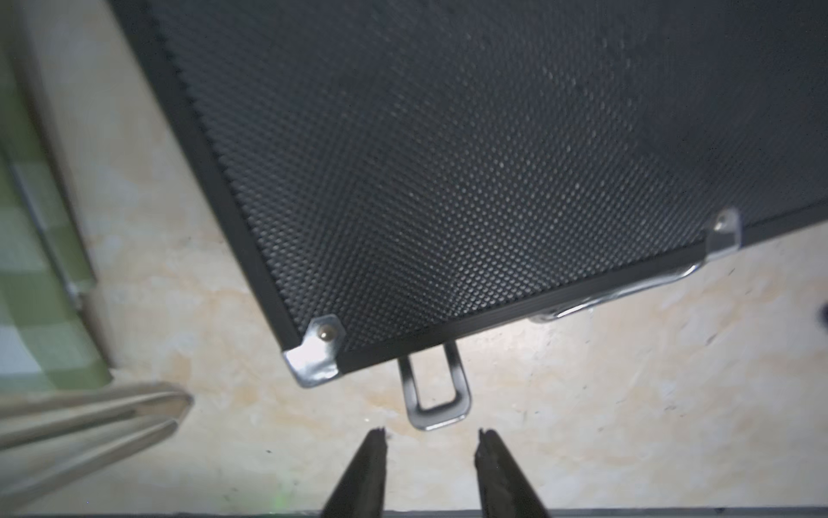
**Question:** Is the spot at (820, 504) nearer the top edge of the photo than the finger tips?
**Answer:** no

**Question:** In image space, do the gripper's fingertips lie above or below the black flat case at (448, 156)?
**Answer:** below

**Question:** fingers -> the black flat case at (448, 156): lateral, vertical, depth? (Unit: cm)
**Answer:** right by 0.9; up by 7.7; forward by 2.6

